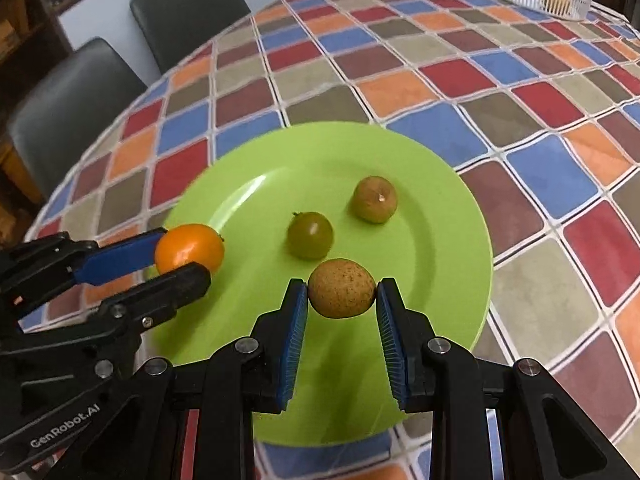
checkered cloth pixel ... [487, 70]
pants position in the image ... No pants in this image.
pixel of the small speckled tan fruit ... [342, 287]
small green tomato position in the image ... [310, 235]
